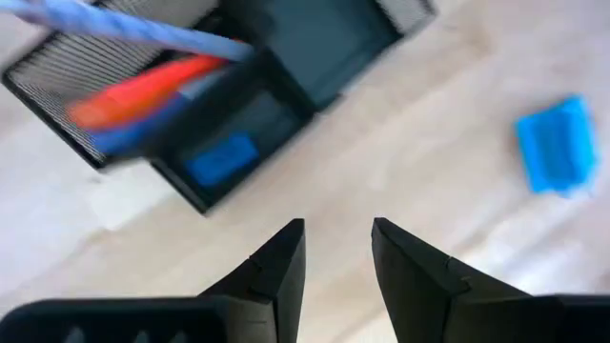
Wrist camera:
Input: What distance is pixel (328, 59) from the camera at?
1: 24.4 cm
2: 14.7 cm
Output: 1
Input: Say which is more distant from the camera: pixel (244, 135) or pixel (35, 315).
1: pixel (35, 315)
2: pixel (244, 135)
Output: 2
Input: For pixel (544, 183) and pixel (43, 160), whose distance to the camera is larger?
1: pixel (43, 160)
2: pixel (544, 183)
Output: 2
Input: Measure pixel (328, 59) to pixel (244, 135), straight line.
1: 16.4 cm
2: 9.0 cm
Output: 2
Input: Depth reading at pixel (376, 320)?
1: 16.8 cm
2: 10.1 cm
3: 28.1 cm
Output: 3
Input: depth of pixel (409, 173)
1: 27.1 cm
2: 42.4 cm
Output: 1
Input: In three-dimensional space, how far apart are pixel (43, 160) and pixel (35, 315)?
1: 23.7 cm
2: 16.3 cm
3: 34.6 cm
Output: 1
Input: Find the distance between pixel (409, 173) and pixel (544, 183).
1: 20.5 cm
2: 14.1 cm
3: 29.9 cm
Output: 2
